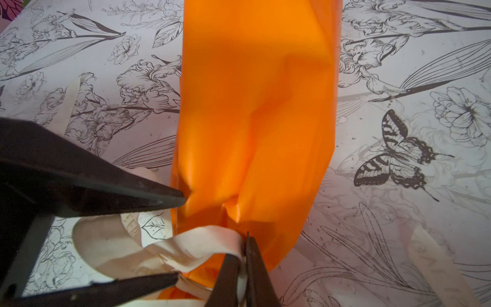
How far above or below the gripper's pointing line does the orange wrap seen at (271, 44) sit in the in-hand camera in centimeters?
9.4 centimeters up.

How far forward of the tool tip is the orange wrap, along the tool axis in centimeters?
5.9 centimeters.

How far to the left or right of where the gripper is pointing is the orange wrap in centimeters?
2.1 centimeters to the right.

